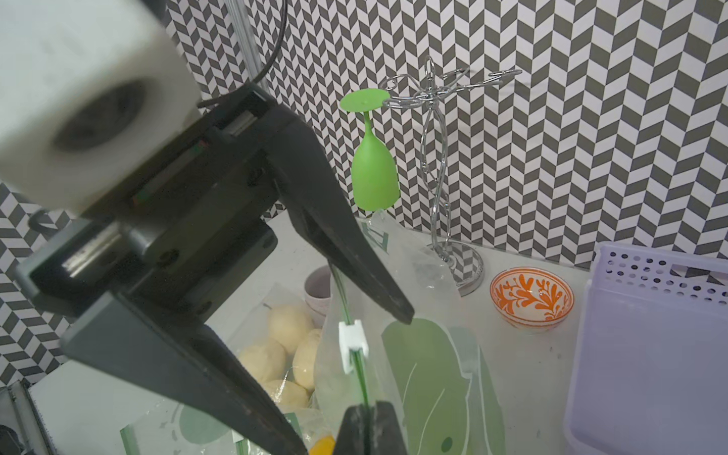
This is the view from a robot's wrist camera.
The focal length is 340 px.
Say which is more distant from the camera: the point at x=565, y=198 or the point at x=274, y=352. Answer in a sentence.
The point at x=565, y=198 is more distant.
What's the distance from my viewpoint to the point at x=652, y=289? Tell me briefly.
Roughly 51.1 cm from the viewpoint.
How far is the point at x=565, y=198 away from the point at x=274, y=352? Tell me briefly.
~50.8 cm
The point at x=603, y=278 — depth? Tell me briefly.
Somewhere near 54.1 cm.
Next, the distance between the point at x=12, y=354 and the point at x=636, y=280. Tell me briefly.
approx 104.9 cm
So how far is the point at x=433, y=58 from the point at x=603, y=278? Tell me briefly.
41.9 cm or so.
From this vantage point, how far off is the point at x=433, y=58? Tell me briefly.
58.3 cm from the camera.
what is distance of the point at x=636, y=280 to the camera
Answer in a sentence.
I'd say 51.7 cm.
